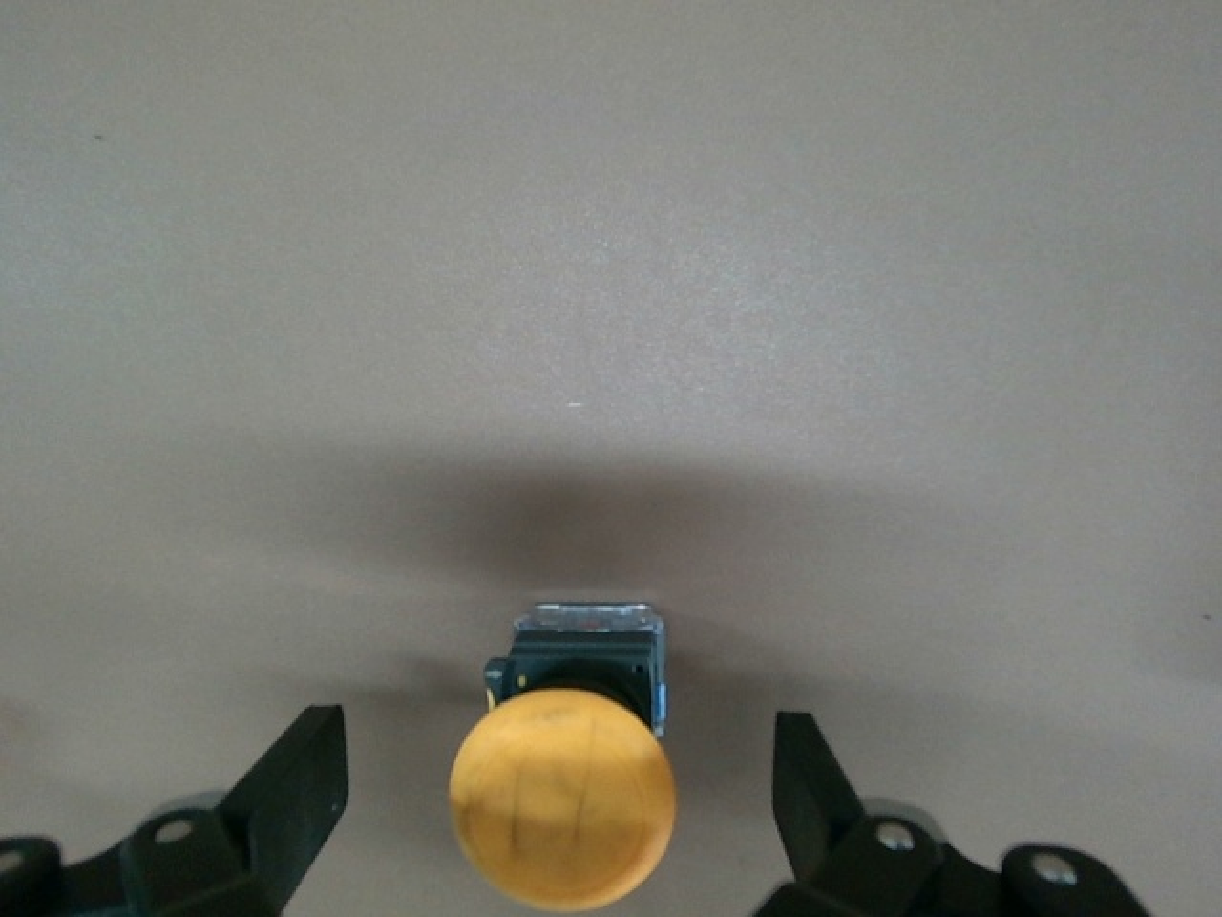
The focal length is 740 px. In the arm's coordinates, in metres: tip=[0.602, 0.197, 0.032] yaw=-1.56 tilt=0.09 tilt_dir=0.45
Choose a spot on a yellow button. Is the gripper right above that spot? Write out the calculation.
Yellow button: at (566, 799)
Spot straight below the gripper: (567, 730)
Offset right in the image ≈ 0.004 m
Offset up in the image ≈ 0.005 m, after correcting for the viewing angle (in raw pixels, the point is below the landing spot)
Image right, in the arm's axes = (cos(yaw), sin(yaw)) = (cos(-1.56), sin(-1.56)) = (0.011, -1.000)
Image up, in the arm's axes = (-sin(yaw), cos(yaw)) = (1.000, 0.011)
Move = offset right × image right + offset up × image up = 0.004 × (0.011, -1.000) + 0.005 × (1.000, 0.011) = (0.005, -0.004) m
Goal = tip + move = (0.602, 0.197) + (0.005, -0.004) = (0.607, 0.193) m
Length of the move = √(0.005² + (-0.004)²) = 0.006 m
Lined up (within 0.02 m)? 0.006 < 0.02, so yes
